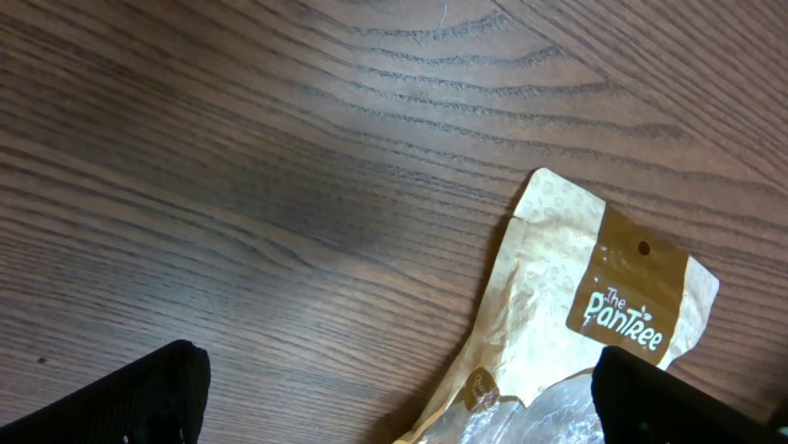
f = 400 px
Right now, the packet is 14.1 centimetres from the gripper tips.
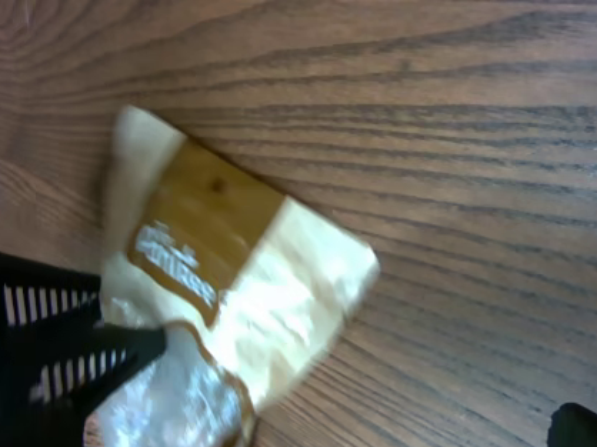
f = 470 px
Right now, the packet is 12.6 centimetres from the gripper tips.
